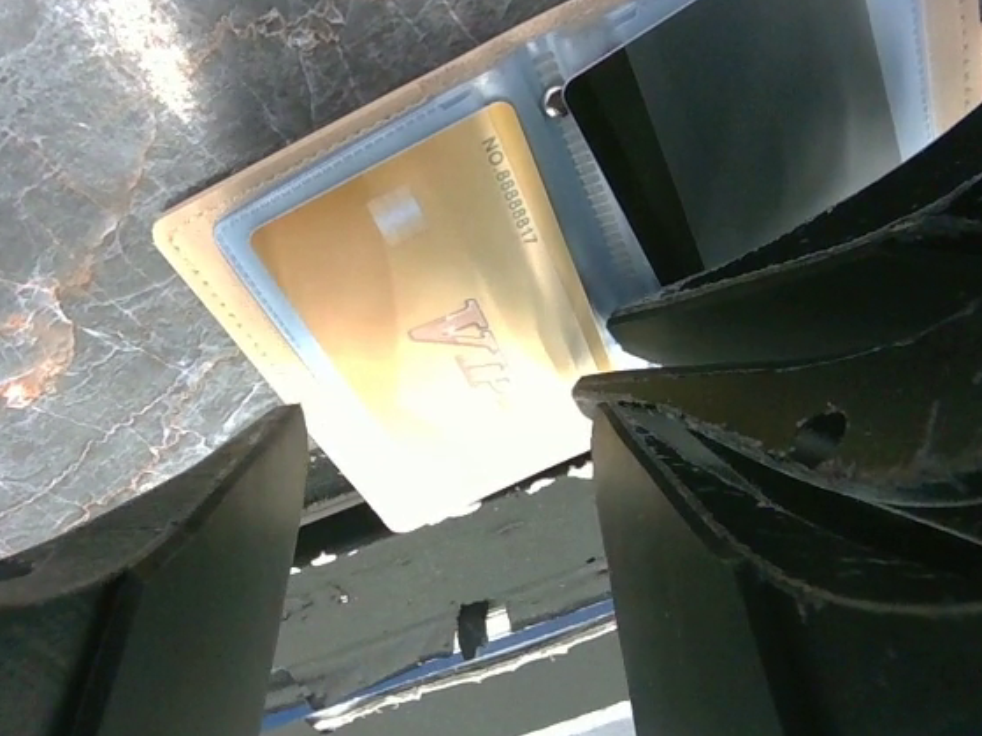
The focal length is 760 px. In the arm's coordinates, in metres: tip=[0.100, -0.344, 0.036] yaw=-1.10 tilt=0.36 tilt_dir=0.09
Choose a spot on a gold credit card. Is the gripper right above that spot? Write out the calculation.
Gold credit card: at (440, 329)
Where the gripper would land: (434, 363)
Error right in the image ~ 0.001 m
Error up in the image ~ 0.009 m
Image right, in the arm's axes = (cos(yaw), sin(yaw)) = (cos(-1.10), sin(-1.10)) = (0.454, -0.891)
Image up, in the arm's axes = (-sin(yaw), cos(yaw)) = (0.891, 0.454)
Move = error right * image right + error up * image up = 0.001 * (0.454, -0.891) + 0.009 * (0.891, 0.454) = (0.008, 0.003) m
Goal = tip + move = (0.100, -0.344) + (0.008, 0.003) = (0.108, -0.341) m
Length of the move = sqrt(0.008**2 + 0.003**2) = 0.009 m
Lined up (within 0.02 m)? 0.009 < 0.02, so yes
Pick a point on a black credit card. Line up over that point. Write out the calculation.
Black credit card: at (754, 81)
Where the gripper would land: (434, 363)
Error right in the image ~ 0.060 m
Error up in the image ~ 0.060 m
Image right, in the arm's axes = (cos(yaw), sin(yaw)) = (cos(-1.10), sin(-1.10)) = (0.454, -0.891)
Image up, in the arm's axes = (-sin(yaw), cos(yaw)) = (0.891, 0.454)
Move = error right * image right + error up * image up = 0.060 * (0.454, -0.891) + 0.060 * (0.891, 0.454) = (0.081, -0.026) m
Goal = tip + move = (0.100, -0.344) + (0.081, -0.026) = (0.181, -0.370) m
Length of the move = sqrt(0.081**2 + (-0.026)**2) = 0.085 m
Lined up before moving (within 0.02 m)? 0.085 >= 0.02, so no
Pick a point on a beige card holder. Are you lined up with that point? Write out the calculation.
Beige card holder: at (202, 248)
Where the gripper would land: (434, 363)
Error right in the image ~ -0.044 m
Error up in the image ~ 0.030 m
Image right, in the arm's axes = (cos(yaw), sin(yaw)) = (cos(-1.10), sin(-1.10)) = (0.454, -0.891)
Image up, in the arm's axes = (-sin(yaw), cos(yaw)) = (0.891, 0.454)
Move = error right * image right + error up * image up = -0.044 * (0.454, -0.891) + 0.030 * (0.891, 0.454) = (0.007, 0.053) m
Goal = tip + move = (0.100, -0.344) + (0.007, 0.053) = (0.107, -0.291) m
Length of the move = sqrt(0.007**2 + 0.053**2) = 0.053 m
Lined up (within 0.02 m)? 0.053 >= 0.02, so no
